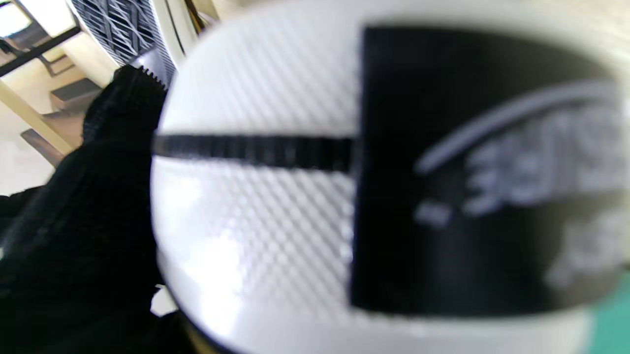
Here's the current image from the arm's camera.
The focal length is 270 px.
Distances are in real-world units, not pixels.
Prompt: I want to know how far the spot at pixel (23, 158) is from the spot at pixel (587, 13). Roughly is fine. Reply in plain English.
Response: Approximately 875 mm.

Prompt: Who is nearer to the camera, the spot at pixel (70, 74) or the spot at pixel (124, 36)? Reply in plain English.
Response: The spot at pixel (124, 36) is closer to the camera.

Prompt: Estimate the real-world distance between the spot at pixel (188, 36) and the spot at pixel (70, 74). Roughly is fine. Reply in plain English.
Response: It's about 739 mm.

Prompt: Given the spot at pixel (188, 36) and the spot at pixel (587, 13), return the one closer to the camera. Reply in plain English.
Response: The spot at pixel (587, 13), I think.

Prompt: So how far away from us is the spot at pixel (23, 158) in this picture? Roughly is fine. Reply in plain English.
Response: Around 583 mm.

